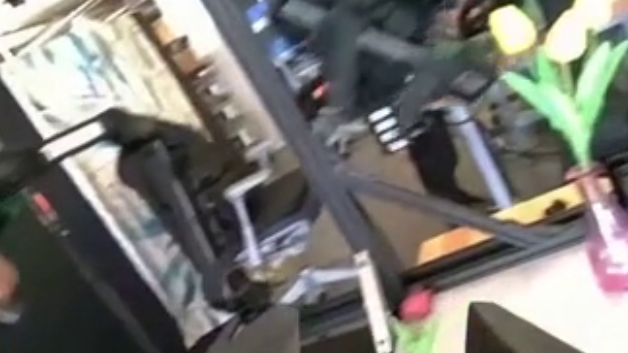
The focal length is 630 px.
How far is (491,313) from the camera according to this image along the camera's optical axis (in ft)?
0.327

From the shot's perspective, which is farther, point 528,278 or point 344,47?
point 528,278

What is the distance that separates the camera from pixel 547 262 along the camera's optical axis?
2.822 feet

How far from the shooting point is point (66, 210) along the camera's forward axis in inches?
116.97

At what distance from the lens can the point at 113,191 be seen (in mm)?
3147

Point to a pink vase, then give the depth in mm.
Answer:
[617,249], 699 mm

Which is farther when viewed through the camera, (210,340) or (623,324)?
(210,340)

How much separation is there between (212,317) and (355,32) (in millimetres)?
3031

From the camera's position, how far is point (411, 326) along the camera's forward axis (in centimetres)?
89.0

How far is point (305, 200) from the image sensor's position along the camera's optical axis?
2.901 metres

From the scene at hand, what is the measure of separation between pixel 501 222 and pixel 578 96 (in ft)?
0.945

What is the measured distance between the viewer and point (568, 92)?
0.639m

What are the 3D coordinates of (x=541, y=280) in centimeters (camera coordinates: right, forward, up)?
(30.6, 83.0, -13.9)

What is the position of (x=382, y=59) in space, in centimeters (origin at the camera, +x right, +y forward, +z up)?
(5.1, 47.5, 8.6)

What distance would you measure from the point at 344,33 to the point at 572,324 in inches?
17.96

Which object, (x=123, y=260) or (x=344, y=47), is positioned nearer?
(x=344, y=47)

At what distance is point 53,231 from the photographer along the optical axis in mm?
2851

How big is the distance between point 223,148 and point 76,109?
771 millimetres
